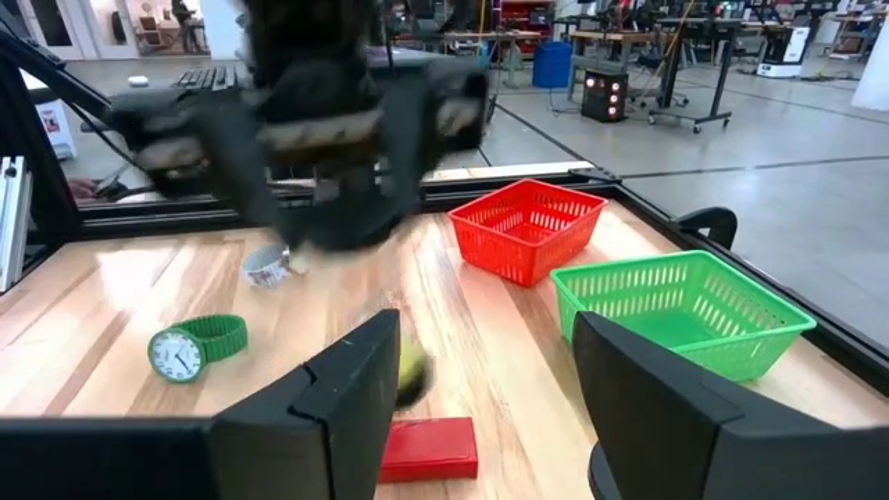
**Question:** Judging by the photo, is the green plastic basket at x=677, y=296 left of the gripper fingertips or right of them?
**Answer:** right

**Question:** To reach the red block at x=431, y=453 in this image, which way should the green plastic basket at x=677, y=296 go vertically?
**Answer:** down

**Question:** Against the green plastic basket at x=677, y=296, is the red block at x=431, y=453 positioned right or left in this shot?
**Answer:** left

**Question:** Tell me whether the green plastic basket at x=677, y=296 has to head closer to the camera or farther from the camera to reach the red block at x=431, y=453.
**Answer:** closer

